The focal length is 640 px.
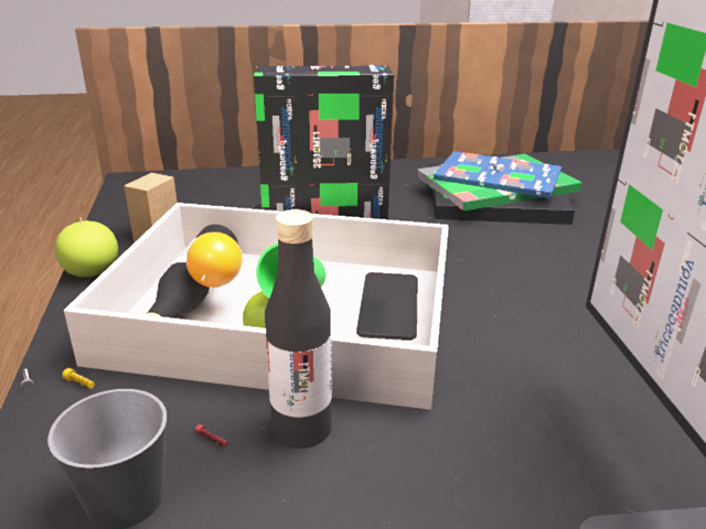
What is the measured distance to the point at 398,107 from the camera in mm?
1303

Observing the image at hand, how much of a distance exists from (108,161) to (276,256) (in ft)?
2.270

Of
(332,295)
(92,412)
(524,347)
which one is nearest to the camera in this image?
(92,412)

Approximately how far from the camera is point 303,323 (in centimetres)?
54.7

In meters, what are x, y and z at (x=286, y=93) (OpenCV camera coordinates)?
(-0.089, -0.229, 0.849)

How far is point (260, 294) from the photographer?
730 mm

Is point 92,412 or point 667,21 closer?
point 667,21

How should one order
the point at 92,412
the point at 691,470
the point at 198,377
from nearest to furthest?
the point at 92,412, the point at 691,470, the point at 198,377

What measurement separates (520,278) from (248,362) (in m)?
0.430

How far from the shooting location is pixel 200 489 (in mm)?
568

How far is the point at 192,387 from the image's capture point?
691 millimetres

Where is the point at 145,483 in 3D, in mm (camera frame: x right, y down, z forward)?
(-168, 177, 515)

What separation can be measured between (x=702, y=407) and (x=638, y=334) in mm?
97

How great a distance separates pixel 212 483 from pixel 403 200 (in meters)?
0.700

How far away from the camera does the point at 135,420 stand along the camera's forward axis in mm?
564

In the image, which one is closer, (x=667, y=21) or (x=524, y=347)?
(x=667, y=21)

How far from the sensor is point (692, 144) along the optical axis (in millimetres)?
478

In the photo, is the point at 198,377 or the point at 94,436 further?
the point at 198,377

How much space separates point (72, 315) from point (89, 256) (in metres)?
0.190

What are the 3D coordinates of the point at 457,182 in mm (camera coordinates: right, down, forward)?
(183, -144, 1116)

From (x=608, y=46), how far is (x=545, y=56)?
0.138 metres

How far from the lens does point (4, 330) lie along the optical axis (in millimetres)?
2096

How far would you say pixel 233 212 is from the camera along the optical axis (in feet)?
3.046
